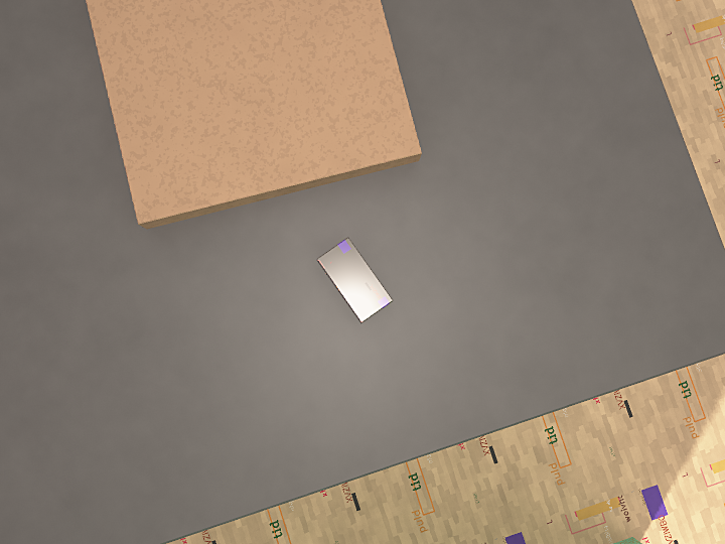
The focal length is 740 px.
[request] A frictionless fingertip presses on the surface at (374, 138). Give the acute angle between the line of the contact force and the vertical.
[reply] 0 deg.
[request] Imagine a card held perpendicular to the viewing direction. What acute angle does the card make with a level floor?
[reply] 5 deg.
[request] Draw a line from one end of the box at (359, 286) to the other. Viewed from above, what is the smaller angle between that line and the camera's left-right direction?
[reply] 55 deg.
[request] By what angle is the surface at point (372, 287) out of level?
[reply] 0 deg.
